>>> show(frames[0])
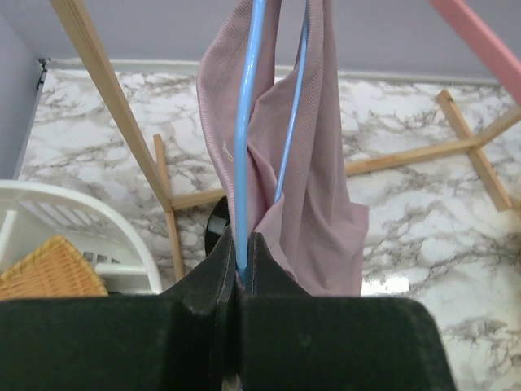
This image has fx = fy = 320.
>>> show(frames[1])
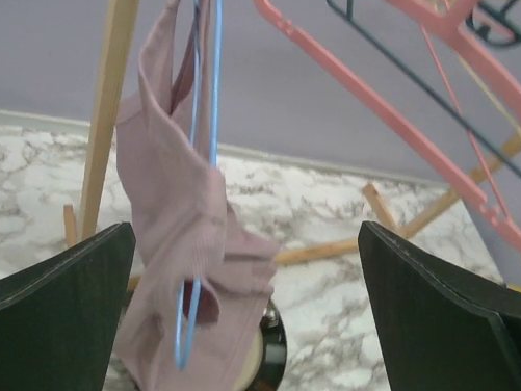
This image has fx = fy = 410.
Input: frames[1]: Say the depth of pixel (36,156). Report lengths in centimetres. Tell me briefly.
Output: 64.4cm.
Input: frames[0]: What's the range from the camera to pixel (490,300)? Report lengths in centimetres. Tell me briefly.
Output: 52.8cm.
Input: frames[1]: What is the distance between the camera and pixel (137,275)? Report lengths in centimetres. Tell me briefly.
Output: Approximately 57.7cm.
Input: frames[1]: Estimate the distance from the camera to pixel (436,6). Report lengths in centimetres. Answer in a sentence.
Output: I'd estimate 53.8cm.
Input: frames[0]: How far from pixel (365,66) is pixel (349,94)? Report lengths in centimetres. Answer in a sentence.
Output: That's roughly 8.5cm.
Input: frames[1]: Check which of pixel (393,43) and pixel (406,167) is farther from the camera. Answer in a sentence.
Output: Pixel (406,167) is further.
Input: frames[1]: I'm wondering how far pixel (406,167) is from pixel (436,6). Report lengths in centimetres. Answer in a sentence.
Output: That's roughly 47.9cm.
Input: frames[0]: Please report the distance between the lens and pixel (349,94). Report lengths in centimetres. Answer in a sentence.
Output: I'd estimate 66.6cm.
